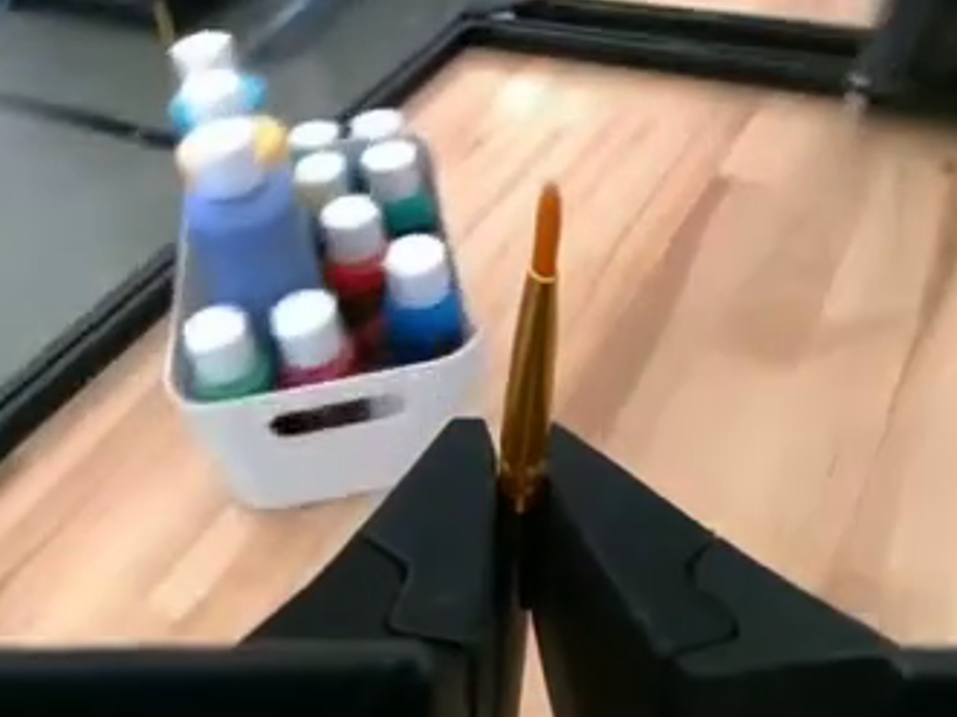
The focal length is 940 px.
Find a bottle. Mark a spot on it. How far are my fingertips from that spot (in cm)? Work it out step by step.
Where the fingertips would meet: pixel (511, 473), depth ≈ 11.0 cm
Bottle: pixel (247, 218), depth ≈ 37.9 cm
Forward = object depth - fingertip depth = 37.9 - 11.0 = 26.9 cm
Right of the fingertips ≈ -8.2 cm
Down from the fingertips ≈ -5.6 cm
Distance = √(forward² + right² + down²) = √(26.9² + (-8.2)² + (-5.6)²) = 28.7 cm
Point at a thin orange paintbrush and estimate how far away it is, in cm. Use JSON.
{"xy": [521, 487], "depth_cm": 9.4}
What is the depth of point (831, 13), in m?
0.722
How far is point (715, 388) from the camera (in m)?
0.461
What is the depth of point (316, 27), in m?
2.962
